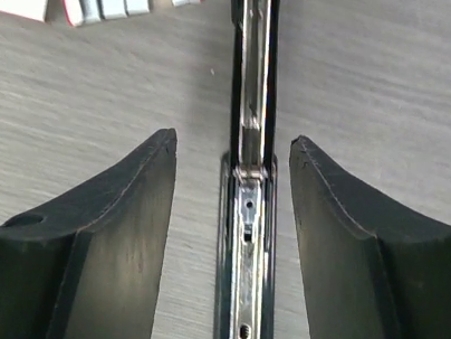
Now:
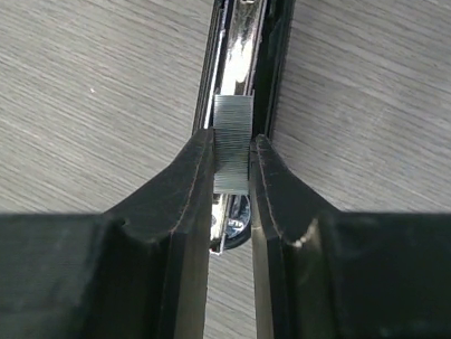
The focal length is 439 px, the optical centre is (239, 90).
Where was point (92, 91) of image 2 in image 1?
hidden
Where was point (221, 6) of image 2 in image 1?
[229, 246]
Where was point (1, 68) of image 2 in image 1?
hidden
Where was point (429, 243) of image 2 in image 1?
on the gripper
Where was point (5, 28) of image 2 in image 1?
hidden
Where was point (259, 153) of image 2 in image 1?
on the gripper
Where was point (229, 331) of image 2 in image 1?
out of view
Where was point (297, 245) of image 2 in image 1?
on the gripper
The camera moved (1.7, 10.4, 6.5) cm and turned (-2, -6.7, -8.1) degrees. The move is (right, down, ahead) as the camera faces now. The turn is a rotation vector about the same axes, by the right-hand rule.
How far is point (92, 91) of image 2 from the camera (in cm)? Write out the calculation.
In image 1: hidden, so can't triangulate
Depth by eye ≈ 20.4 cm
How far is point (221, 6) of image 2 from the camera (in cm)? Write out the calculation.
In image 1: (229, 246)
Lens distortion: small
With the camera's turn undone = (229, 246) rotated by (2, 6.7, 8.1) degrees = (259, 230)
Shift in y = 230 - 6 = 224 px
Pixels from centre = 230 - 90 = 140 px
Depth = (focal length × move down - pixels from centre × move ahead) / shift = (439 × 10.4 - 140 × 6.5) / 224 = (4565.6 - 910) / 224 = 3655.6 / 224 = 16.3 cm
